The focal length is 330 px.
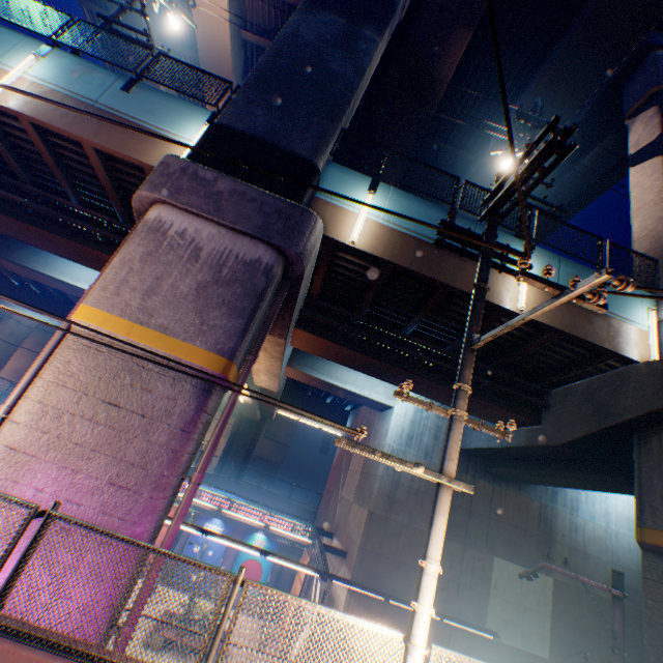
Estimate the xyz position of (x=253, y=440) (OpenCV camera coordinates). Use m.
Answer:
(-8.24, 11.52, 34.94)

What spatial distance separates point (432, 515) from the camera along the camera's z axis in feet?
13.8

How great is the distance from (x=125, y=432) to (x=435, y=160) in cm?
2536

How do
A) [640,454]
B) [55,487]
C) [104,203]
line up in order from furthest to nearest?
[104,203] → [640,454] → [55,487]

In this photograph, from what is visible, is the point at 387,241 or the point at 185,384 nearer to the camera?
the point at 185,384

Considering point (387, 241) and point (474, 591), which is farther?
point (474, 591)

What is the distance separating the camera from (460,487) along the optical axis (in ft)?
13.8

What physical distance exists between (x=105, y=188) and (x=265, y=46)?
15.7 metres

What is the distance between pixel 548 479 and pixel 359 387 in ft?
28.1

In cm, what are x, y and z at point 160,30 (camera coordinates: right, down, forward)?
(-1066, -1871, 2061)

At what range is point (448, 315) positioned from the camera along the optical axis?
1077 centimetres

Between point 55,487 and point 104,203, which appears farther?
point 104,203

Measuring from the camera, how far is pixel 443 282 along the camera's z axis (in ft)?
30.0

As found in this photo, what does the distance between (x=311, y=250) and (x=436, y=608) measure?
51.9 ft

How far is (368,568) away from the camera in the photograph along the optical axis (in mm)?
14164

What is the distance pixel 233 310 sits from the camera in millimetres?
7004

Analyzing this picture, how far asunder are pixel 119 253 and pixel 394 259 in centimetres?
659

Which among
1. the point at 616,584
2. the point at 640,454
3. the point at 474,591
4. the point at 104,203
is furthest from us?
the point at 474,591

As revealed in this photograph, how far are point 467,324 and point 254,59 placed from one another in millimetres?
23645

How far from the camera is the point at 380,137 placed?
71.9 feet

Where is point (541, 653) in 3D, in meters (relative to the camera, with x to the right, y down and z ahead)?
(9.00, 13.80, 14.22)

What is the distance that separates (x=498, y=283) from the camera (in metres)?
9.47

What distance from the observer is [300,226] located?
7.95 meters
